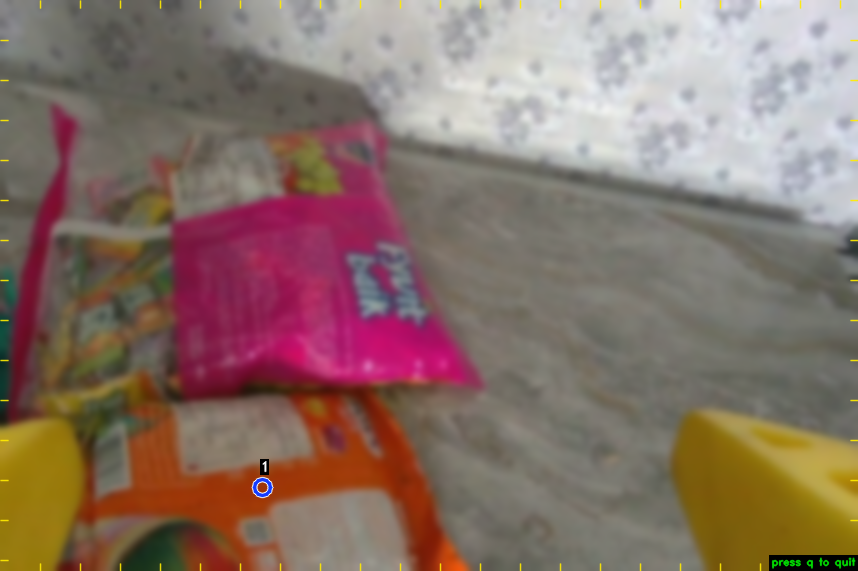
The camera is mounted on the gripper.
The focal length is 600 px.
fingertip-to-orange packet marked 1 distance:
188 mm
